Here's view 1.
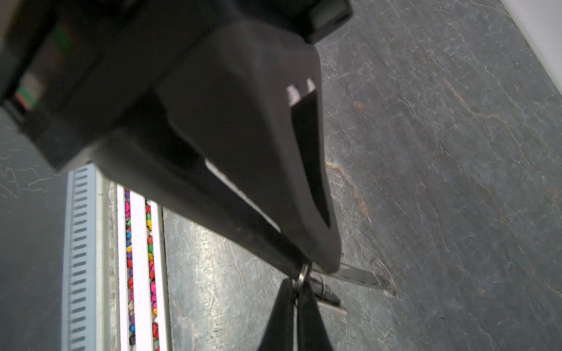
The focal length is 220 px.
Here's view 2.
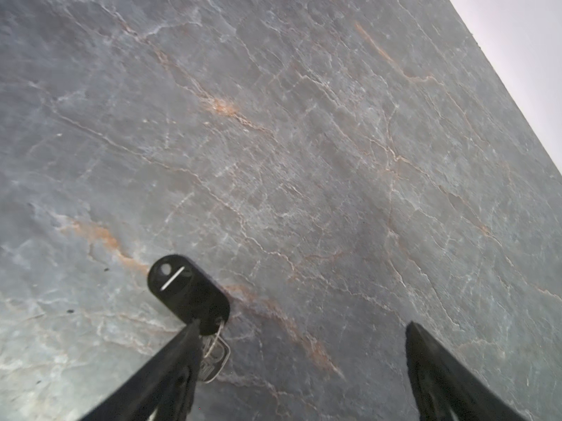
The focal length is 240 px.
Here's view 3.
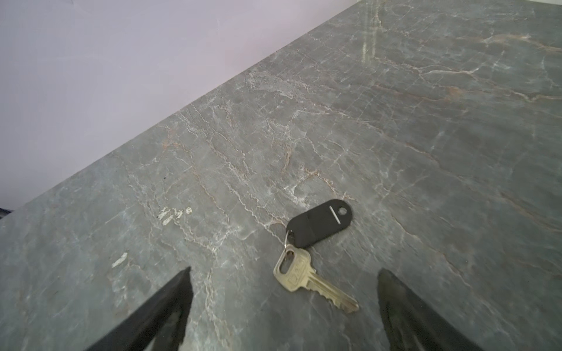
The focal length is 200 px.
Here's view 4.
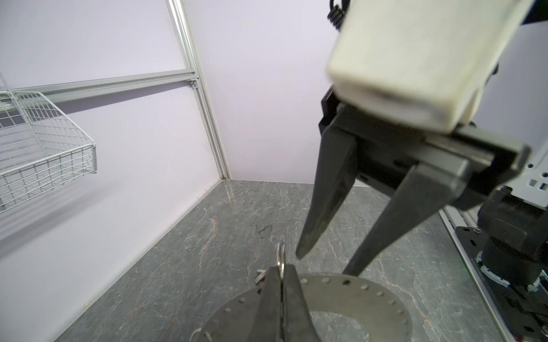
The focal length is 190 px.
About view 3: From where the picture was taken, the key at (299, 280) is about 5.0 inches away.
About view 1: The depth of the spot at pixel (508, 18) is 15.6 inches.
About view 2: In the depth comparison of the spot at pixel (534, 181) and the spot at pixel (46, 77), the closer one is the spot at pixel (46, 77).
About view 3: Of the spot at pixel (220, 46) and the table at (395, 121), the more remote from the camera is the spot at pixel (220, 46).
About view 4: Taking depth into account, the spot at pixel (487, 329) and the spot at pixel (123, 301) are 25.1 inches apart.
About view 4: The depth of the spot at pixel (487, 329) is 10.8 inches.
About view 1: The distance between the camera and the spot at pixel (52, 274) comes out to 12.7 inches.
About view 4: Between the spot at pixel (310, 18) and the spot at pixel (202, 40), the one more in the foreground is the spot at pixel (310, 18).
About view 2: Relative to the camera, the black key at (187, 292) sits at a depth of 5.3 inches.
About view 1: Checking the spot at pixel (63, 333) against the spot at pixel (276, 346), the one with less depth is the spot at pixel (276, 346).
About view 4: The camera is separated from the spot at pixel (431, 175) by 3.6 inches.
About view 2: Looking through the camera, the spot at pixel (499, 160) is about 10.1 inches away.
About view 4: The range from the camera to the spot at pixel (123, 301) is 15.7 inches.
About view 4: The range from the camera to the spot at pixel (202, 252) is 18.9 inches.
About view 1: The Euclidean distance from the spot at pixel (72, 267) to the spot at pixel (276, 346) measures 15.7 inches.
